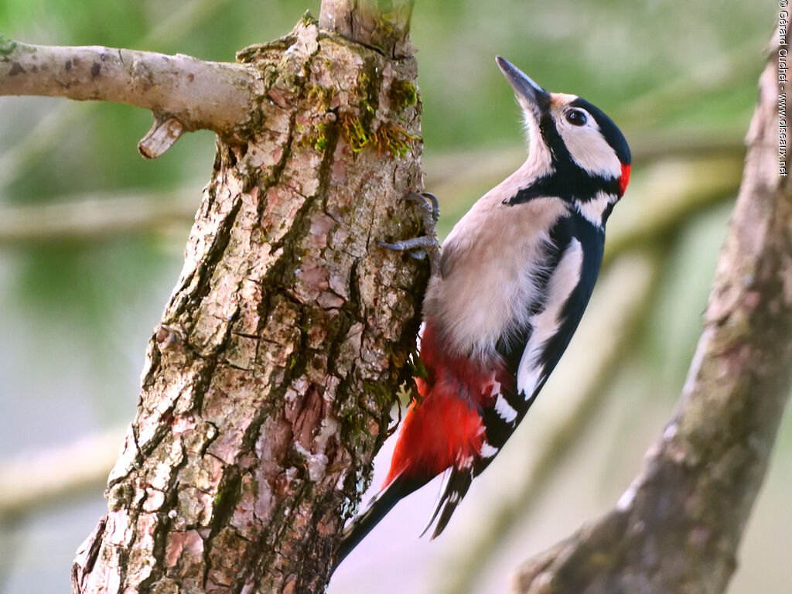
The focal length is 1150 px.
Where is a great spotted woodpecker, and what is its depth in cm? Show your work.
Pixel: (506, 298)
Edges: (340, 560), (590, 104)
Span in the image = sqrt((590 - 340)^2 + (560 - 104)^2) = 520 px
Physical span ≈ 20.0 cm
Distance from the camera = focal length * physical span / span in the image = 1150 * 20.0 / 520 = 44.2 cm
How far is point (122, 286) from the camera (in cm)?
52.0
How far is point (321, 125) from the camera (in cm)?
35.9
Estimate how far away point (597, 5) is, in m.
0.250
